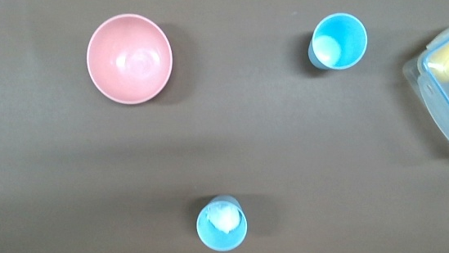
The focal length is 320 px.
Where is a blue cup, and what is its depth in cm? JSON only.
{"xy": [339, 39], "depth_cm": 50.3}
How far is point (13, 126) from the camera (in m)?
0.558
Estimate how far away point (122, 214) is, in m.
0.565
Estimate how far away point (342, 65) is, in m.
0.481
